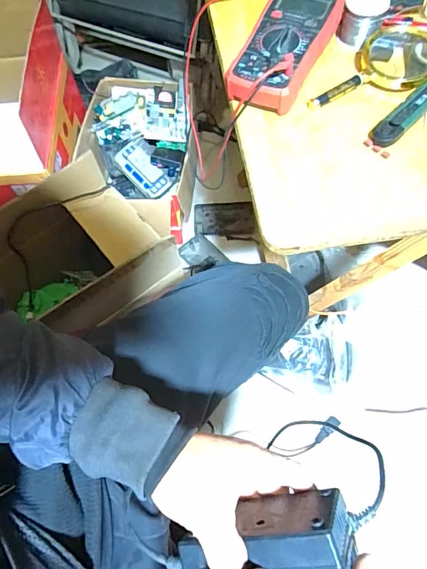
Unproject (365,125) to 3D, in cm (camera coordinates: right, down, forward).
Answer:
(18.2, -19.1, 49.1)

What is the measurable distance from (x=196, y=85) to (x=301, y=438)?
955 millimetres

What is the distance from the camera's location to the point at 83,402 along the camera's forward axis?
30.6 centimetres

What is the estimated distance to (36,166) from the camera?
828 mm

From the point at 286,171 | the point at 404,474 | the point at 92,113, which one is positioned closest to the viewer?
the point at 286,171

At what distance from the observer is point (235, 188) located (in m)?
1.15

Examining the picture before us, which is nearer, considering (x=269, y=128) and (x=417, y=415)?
(x=269, y=128)

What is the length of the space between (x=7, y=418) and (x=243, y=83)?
430 mm

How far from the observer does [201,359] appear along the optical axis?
49.2 centimetres

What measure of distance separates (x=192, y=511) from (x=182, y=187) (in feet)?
2.67

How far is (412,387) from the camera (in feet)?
2.91

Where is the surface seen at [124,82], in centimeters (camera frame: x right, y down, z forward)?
(-23.1, -52.3, 105.4)

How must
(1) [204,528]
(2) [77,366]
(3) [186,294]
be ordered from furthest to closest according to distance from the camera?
(3) [186,294]
(2) [77,366]
(1) [204,528]

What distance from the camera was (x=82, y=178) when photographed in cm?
70.1

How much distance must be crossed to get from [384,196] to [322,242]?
0.09 metres

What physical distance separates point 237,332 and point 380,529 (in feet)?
1.89

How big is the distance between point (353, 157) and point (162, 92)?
67.0 centimetres

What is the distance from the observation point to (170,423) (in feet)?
1.03

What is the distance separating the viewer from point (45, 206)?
698 mm

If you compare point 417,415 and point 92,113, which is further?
point 92,113

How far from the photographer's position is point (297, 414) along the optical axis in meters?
0.89

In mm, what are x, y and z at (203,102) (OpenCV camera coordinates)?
(-30, -519, 1167)

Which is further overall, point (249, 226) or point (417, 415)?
point (249, 226)
